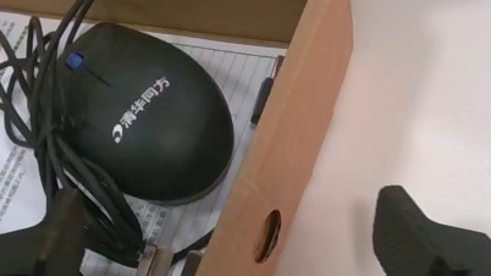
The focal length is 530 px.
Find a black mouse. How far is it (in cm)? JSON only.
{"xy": [149, 127], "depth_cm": 20.1}
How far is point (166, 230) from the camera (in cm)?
22.8
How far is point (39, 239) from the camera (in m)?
0.124
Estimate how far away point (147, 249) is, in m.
0.208
